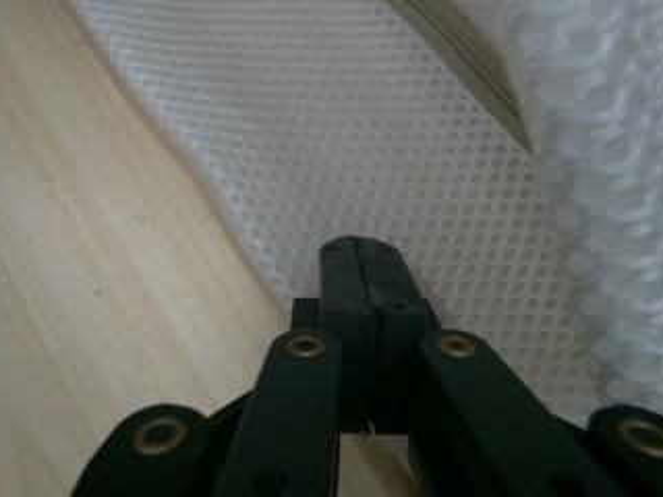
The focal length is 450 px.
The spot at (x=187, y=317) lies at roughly 4.4 inches from the camera.
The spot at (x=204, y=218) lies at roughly 4.6 inches from the camera.
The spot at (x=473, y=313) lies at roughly 4.1 inches from the camera.
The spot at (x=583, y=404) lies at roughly 3.9 inches from the camera.
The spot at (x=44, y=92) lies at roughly 4.9 inches from the camera.
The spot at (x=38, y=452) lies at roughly 4.0 inches from the camera.
